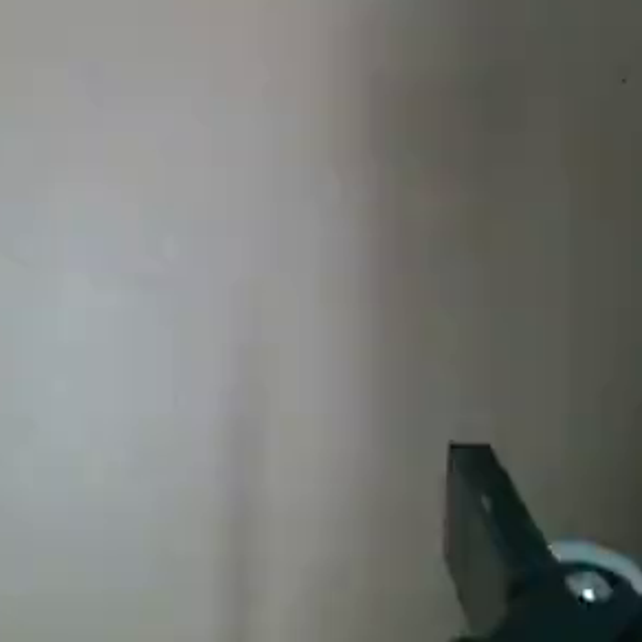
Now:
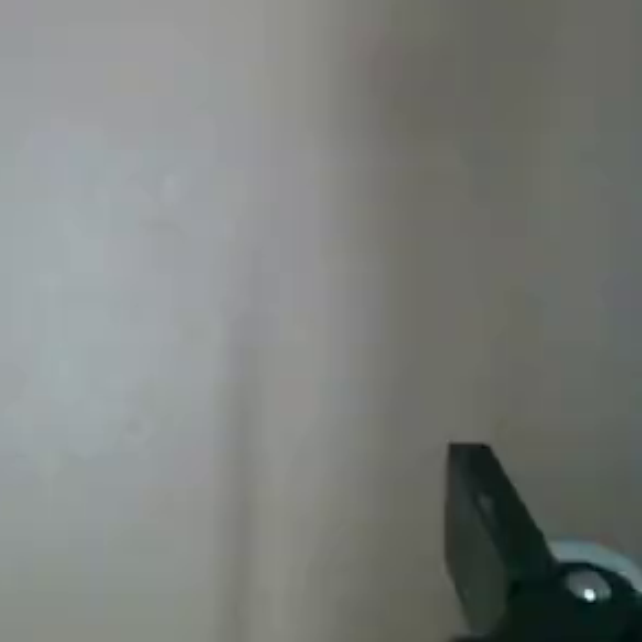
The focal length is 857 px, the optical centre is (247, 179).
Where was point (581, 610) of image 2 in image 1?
on the gripper
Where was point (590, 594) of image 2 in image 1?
on the gripper
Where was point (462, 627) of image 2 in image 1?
on the gripper
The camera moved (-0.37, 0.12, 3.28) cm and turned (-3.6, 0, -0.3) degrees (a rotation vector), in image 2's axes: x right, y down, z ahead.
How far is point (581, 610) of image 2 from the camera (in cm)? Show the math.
In image 1: it moves with the camera, so can't triangulate
Depth by eye ≈ 9.2 cm
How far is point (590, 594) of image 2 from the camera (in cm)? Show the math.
In image 1: it moves with the camera, so can't triangulate
Depth by eye ≈ 9.3 cm
